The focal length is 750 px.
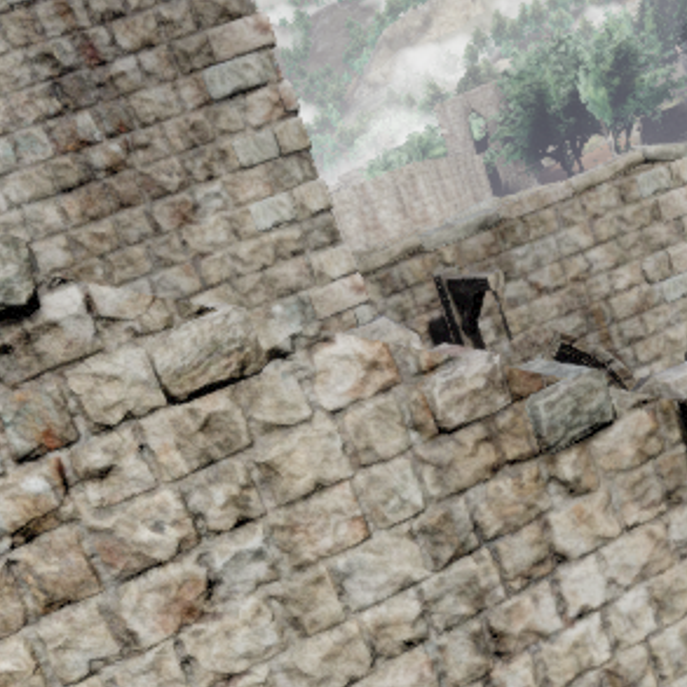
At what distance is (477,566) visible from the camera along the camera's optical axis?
5585mm

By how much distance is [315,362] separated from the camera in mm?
5223

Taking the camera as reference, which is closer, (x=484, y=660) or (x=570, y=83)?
(x=484, y=660)

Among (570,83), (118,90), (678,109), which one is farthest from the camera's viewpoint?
(678,109)

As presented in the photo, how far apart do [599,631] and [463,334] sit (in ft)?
15.7

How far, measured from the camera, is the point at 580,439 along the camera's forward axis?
573 cm

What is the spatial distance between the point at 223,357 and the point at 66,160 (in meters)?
5.56

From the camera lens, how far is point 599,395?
5.75 meters

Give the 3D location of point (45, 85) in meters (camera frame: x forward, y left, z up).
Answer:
(9.28, 3.50, 3.03)

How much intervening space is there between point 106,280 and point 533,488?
6168mm

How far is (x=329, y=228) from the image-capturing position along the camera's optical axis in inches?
388

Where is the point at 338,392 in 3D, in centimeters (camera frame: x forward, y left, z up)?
(527, 2, -36)

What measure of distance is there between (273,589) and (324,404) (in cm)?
133

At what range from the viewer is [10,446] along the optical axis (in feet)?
15.5

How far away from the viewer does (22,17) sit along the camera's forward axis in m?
9.19

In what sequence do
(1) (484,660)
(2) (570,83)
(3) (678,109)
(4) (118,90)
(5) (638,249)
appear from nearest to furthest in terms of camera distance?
(1) (484,660)
(4) (118,90)
(5) (638,249)
(2) (570,83)
(3) (678,109)

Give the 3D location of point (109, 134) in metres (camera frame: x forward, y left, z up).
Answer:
(9.42, 2.81, 2.50)

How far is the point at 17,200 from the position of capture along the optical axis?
9.37m

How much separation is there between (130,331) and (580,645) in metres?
4.25

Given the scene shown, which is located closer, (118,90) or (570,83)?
(118,90)

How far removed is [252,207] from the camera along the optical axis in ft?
31.7

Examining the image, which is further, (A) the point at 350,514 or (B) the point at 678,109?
(B) the point at 678,109

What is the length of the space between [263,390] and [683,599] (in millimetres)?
4042
